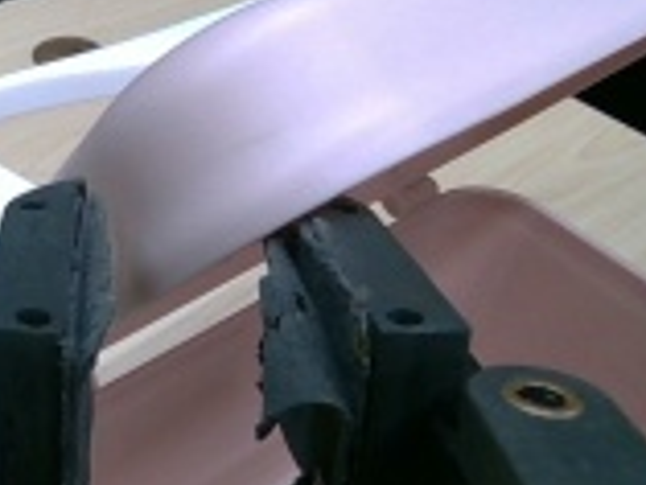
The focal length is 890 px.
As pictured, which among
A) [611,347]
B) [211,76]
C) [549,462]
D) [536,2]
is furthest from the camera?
[611,347]

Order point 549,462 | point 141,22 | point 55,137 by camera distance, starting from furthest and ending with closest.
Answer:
1. point 141,22
2. point 55,137
3. point 549,462

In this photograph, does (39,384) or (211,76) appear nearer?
(39,384)

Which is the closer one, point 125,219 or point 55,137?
point 125,219

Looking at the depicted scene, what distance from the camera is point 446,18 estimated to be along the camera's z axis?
4.39 inches

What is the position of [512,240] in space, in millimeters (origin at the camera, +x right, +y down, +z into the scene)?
(63, -1, 337)

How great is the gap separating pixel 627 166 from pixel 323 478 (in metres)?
0.546

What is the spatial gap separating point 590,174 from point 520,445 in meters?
0.533

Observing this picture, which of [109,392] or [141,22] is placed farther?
[141,22]

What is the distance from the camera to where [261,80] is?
0.098 m

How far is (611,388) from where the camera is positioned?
33.6 cm

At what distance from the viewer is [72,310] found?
0.250 ft

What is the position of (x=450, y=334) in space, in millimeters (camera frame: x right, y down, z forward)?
(10, 8, 80)

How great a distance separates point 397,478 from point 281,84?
42 mm

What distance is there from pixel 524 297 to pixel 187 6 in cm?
39.3

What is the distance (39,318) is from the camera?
0.245 ft

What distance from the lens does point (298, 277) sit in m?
0.098

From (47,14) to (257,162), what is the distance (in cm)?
55.5

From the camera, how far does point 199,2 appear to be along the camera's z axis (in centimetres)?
64.9

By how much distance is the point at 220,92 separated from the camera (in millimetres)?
97

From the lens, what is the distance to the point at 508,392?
0.077 meters

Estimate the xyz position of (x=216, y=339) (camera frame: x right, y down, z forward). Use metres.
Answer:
(-0.032, 0.028, 0.262)

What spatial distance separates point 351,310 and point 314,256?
1.2 cm
